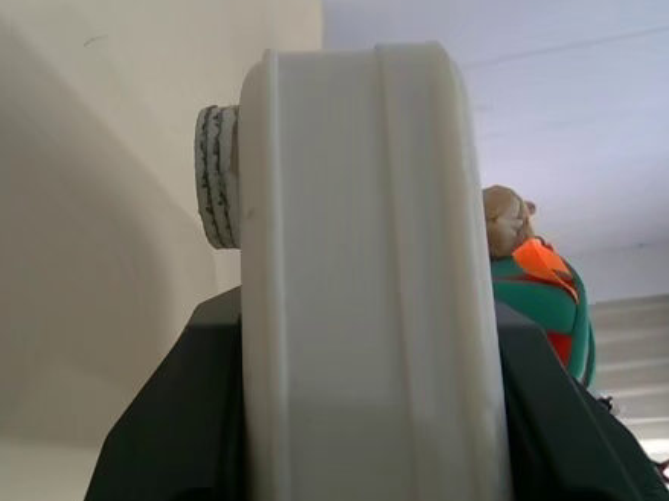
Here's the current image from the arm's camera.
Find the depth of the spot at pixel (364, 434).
Roughly 6cm from the viewpoint.
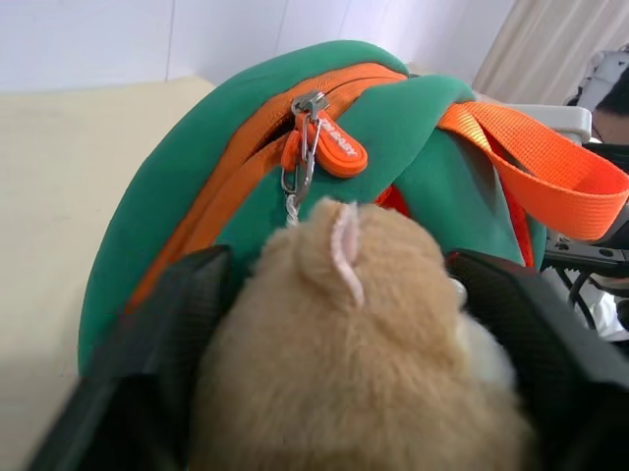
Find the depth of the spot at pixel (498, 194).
Roughly 13cm from the viewpoint.
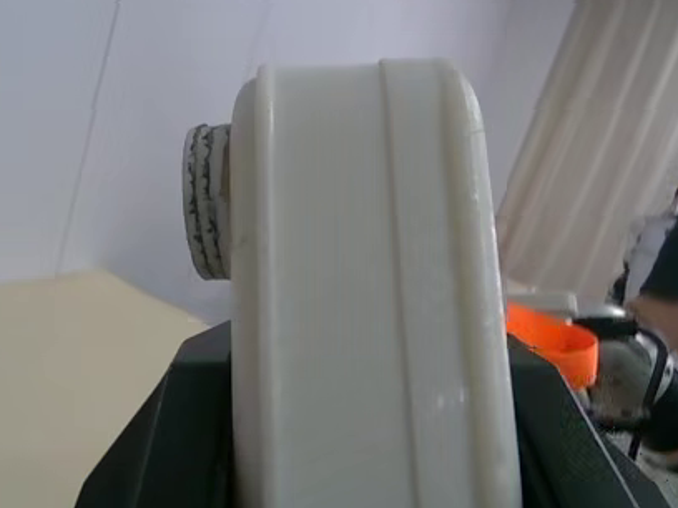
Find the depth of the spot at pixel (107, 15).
Roughly 77cm from the viewpoint.
